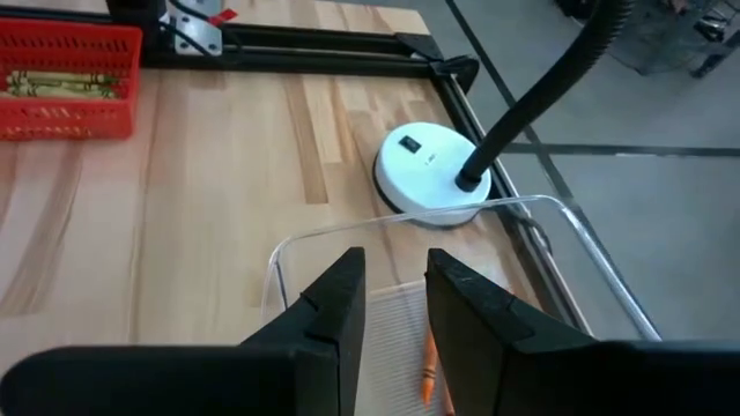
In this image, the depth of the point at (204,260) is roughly 314 millimetres.
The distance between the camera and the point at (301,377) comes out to 34 millimetres.
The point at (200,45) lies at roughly 427 millimetres from the camera.
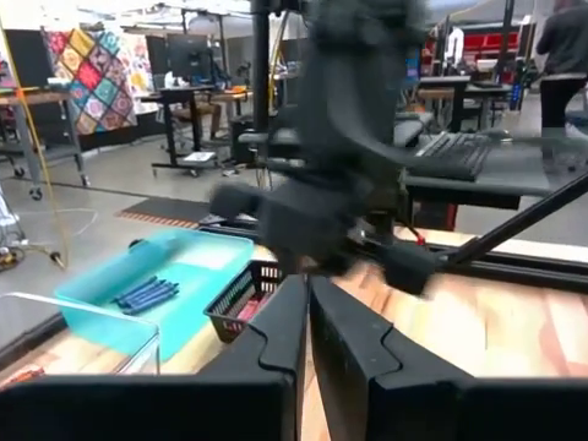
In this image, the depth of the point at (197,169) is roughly 4559 millimetres.
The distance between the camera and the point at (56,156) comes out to 4224 millimetres.
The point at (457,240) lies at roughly 777 millimetres from the camera.
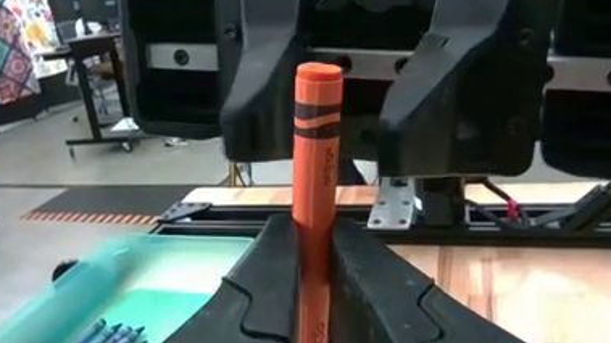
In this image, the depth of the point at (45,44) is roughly 5642 millimetres.
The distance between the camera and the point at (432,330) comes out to 64 millimetres.
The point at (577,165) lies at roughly 165 millimetres from the camera.
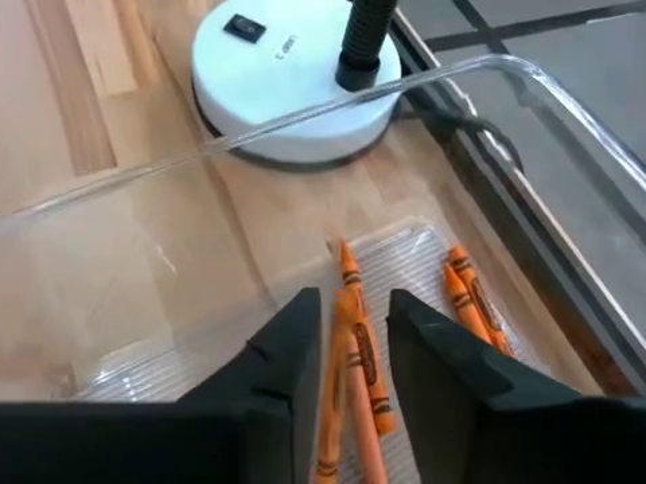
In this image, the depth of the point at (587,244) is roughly 244 millimetres.
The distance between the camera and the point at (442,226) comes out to 250 millimetres.
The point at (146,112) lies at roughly 260 millimetres from the camera.
